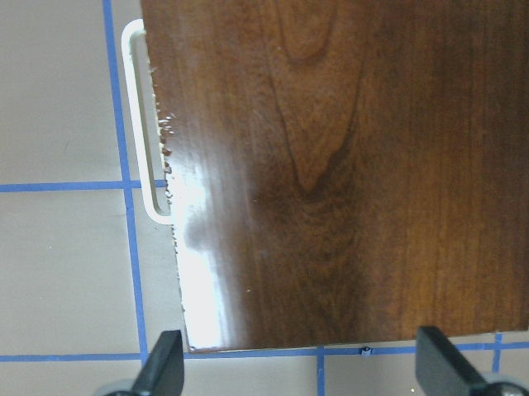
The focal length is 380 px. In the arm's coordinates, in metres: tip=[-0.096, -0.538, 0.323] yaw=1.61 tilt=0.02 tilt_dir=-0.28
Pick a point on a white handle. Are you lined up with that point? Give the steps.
White handle: at (133, 30)
Where the gripper would land: (286, 256)
Gap right in the picture: about -0.115 m
Gap up in the picture: about 0.173 m
Picture right, in the arm's axes = (cos(yaw), sin(yaw)) = (cos(1.61), sin(1.61)) = (-0.039, 0.999)
Picture up, in the arm's axes = (-sin(yaw), cos(yaw)) = (-0.999, -0.039)
Move = gap right * picture right + gap up * picture up = -0.115 * (-0.039, 0.999) + 0.173 * (-0.999, -0.039) = (-0.168, -0.122) m
Goal = tip + move = (-0.096, -0.538) + (-0.168, -0.122) = (-0.264, -0.660) m
Length of the move = sqrt((-0.168)^2 + (-0.122)^2) = 0.208 m
Lined up (within 0.02 m)? 0.208 >= 0.02, so no
